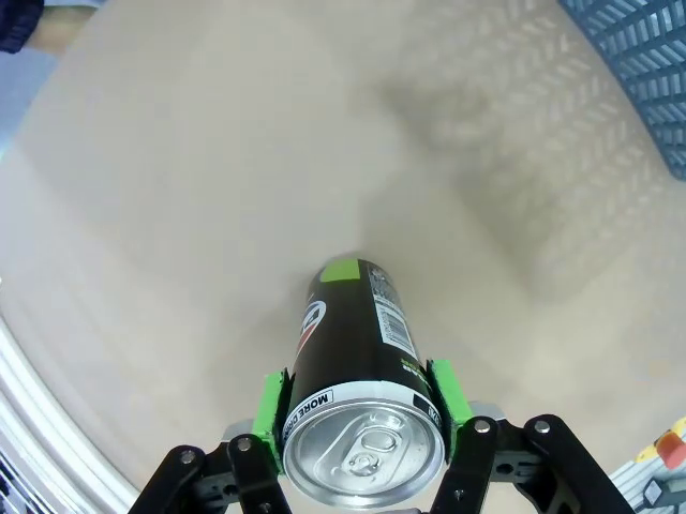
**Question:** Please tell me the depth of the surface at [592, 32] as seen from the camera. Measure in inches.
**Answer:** about 7.1in

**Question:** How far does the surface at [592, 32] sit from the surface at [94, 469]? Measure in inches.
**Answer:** about 23.1in

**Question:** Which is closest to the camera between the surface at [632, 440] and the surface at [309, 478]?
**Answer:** the surface at [309, 478]

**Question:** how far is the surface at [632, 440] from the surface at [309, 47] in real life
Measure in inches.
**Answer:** about 15.7in

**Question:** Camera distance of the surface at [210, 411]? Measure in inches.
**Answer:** about 11.1in

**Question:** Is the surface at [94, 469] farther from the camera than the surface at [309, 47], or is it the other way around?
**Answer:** the surface at [94, 469]

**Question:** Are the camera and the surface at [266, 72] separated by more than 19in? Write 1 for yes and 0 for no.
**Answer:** 0

